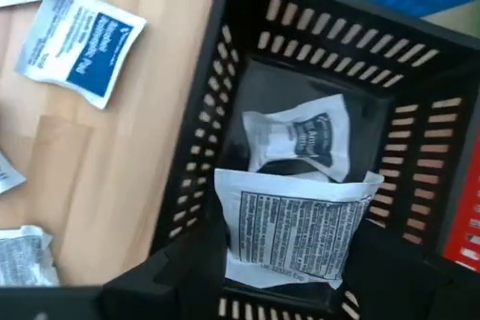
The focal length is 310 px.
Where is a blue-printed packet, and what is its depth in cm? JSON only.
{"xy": [85, 32], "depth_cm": 15.3}
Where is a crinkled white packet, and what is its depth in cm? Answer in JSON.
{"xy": [303, 133], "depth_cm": 16.1}
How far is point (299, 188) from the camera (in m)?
0.09
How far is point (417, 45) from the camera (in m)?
0.13
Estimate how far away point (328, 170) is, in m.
0.17
